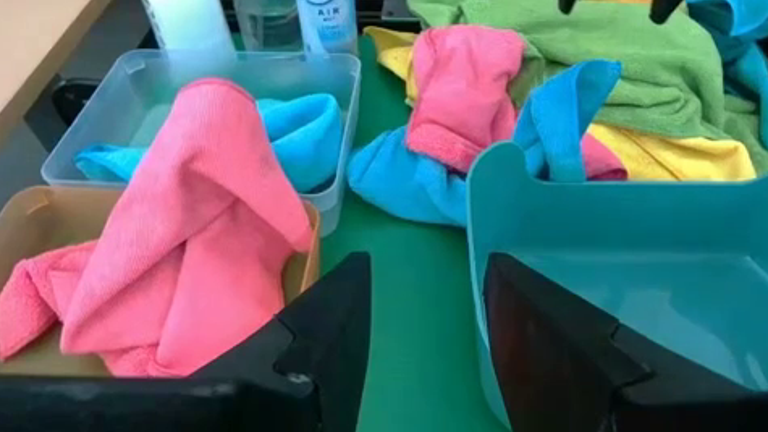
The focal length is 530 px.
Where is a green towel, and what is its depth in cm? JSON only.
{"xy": [670, 101], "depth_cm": 44.9}
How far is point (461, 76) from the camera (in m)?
0.440
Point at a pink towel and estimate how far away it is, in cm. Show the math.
Location: (468, 55)
Opposite edges: (418, 92), (511, 104)
Size in the image = sqrt((511 - 418)**2 + (104 - 92)**2) = 94 px
True size ~ 7.9 cm
Distance from the camera = focal length * true size / size in the image = 530 * 7.9 / 94 = 44.5 cm
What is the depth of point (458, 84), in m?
0.435
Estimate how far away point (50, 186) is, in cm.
42.6
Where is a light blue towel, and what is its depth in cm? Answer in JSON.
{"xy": [400, 178], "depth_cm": 45.8}
